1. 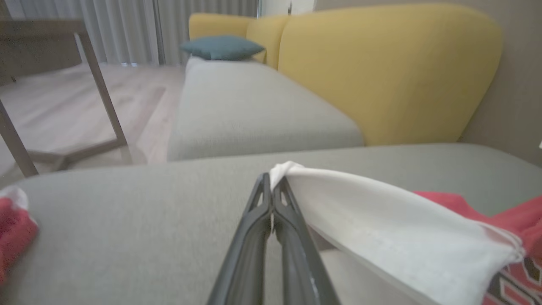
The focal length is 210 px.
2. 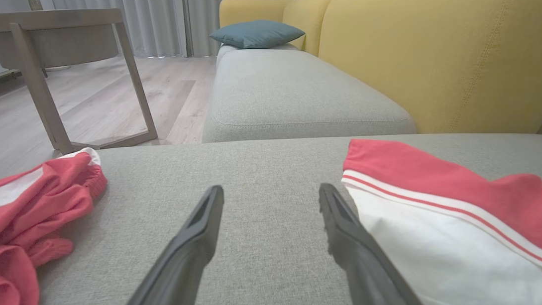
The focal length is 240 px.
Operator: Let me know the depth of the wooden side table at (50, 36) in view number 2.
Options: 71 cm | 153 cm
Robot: 71 cm
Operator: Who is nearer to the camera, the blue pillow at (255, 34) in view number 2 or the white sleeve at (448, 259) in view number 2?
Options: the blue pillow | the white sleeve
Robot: the white sleeve
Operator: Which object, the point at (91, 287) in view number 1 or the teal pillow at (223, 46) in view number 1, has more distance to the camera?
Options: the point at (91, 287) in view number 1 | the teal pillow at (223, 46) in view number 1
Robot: the teal pillow at (223, 46) in view number 1
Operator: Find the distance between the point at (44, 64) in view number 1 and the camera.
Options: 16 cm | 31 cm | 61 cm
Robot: 61 cm
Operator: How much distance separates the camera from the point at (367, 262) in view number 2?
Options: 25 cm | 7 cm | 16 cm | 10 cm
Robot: 7 cm
